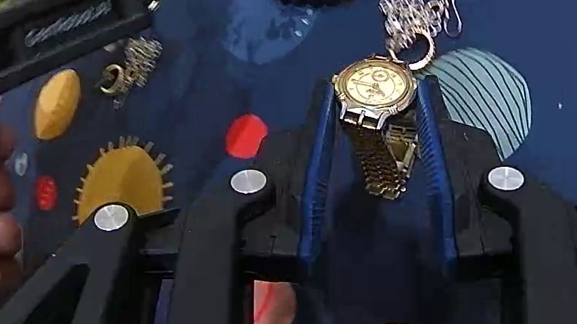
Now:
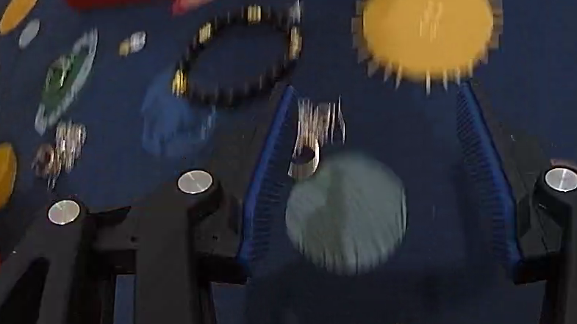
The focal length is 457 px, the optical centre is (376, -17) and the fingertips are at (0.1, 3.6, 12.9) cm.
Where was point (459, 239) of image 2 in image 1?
out of view
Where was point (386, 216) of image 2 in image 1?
[508, 112]
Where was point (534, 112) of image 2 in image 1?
out of view
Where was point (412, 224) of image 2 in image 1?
[537, 120]
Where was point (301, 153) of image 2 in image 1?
[415, 42]
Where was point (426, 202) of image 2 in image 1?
[551, 96]
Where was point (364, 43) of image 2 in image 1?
out of view
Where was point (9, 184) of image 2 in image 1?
[72, 108]
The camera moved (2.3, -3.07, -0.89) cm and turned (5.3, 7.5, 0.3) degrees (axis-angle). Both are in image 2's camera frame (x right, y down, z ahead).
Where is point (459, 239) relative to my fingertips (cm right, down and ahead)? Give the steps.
Match in image 1: out of view, so can't triangulate
Estimated depth ≈ 14.8 cm
Right of the camera ≈ 3.1 cm
Down from the camera ≈ 9.5 cm
From the fingertips = (right, down, depth) − fingertips = (3.1, 9.5, 14.8) − (0.1, 3.6, 12.9) = (3.0, 5.9, 1.9) cm
Would closing now pinch that exact spot? no
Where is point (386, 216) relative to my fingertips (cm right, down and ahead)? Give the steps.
Match in image 1: (508, 112)
Lens distortion: too large to triangulate
Estimated depth ≈ 15.9 cm
Right of the camera ≈ 0.4 cm
Down from the camera ≈ 9.0 cm
From the fingertips = (right, down, depth) − fingertips = (0.4, 9.0, 15.9) − (0.1, 3.6, 12.9) = (0.3, 5.4, 3.0) cm
Would closing now pinch that exact spot? no
